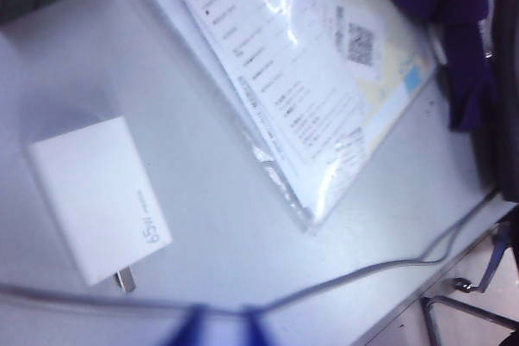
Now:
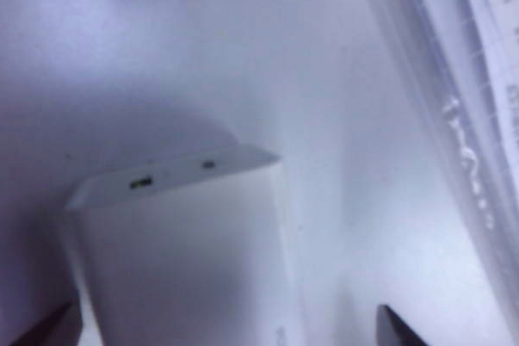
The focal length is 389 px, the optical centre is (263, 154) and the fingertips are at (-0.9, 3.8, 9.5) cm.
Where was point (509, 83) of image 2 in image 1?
[238, 76]
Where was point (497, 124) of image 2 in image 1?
[238, 96]
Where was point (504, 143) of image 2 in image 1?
[245, 104]
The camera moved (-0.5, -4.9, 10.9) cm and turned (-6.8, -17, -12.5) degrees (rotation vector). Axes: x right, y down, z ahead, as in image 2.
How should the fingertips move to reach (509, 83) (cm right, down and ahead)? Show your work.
Same point in image 1: (238, 76)
Lens distortion: small
Corrected for the turn = (238, 76) rotated by (6.8, 17, 12.5) degrees = (380, 32)
Parallax in x = 380 − 509 = -129 px
Pixels from centre = 380 − 263 = 117 px
Depth = (focal length × move right − pixels from centre × move ahead) ÷ parallax = (389 × (-0.5) − 117 × 10.9) ÷ (-129) = (-194.5 − 1275.3) ÷ (-129) = -1469.8 ÷ (-129) = 11.4 cm
Right of the camera = (x − centre x) × depth ÷ focal length = (509 − 263) × 11.4 ÷ 389 = 7.2 cm
Down from the camera = (y − centre y) × depth ÷ focal length = (83 − 154) × 11.4 ÷ 389 = -2.1 cm
From the fingertips = (right, down, depth) − fingertips = (7.2, -2.1, 11.4) − (-0.9, 3.8, 9.5) = (8.1, -5.9, 1.9) cm
Between the fingers? no
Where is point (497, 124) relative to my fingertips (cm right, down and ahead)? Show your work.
Same point in image 1: (238, 96)
Lens distortion: small
Corrected for the turn = (238, 96) rotated by (6.8, 17, 12.5) degrees = (375, 54)
Parallax in x = 375 − 497 = -122 px
Pixels from centre = 375 − 263 = 112 px
Depth = (focal length × move right − pixels from centre × move ahead) ÷ parallax = (389 × (-0.5) − 112 × 10.9) ÷ (-122) = (-194.5 − 1220.8) ÷ (-122) = -1415.3 ÷ (-122) = 11.6 cm
Right of the camera = (x − centre x) × depth ÷ focal length = (497 − 263) × 11.6 ÷ 389 = 7.0 cm
Down from the camera = (y − centre y) × depth ÷ focal length = (124 − 154) × 11.6 ÷ 389 = -0.9 cm
From the fingertips = (right, down, depth) − fingertips = (7.0, -0.9, 11.6) − (-0.9, 3.8, 9.5) = (7.9, -4.7, 2.1) cm
Between the fingers? no
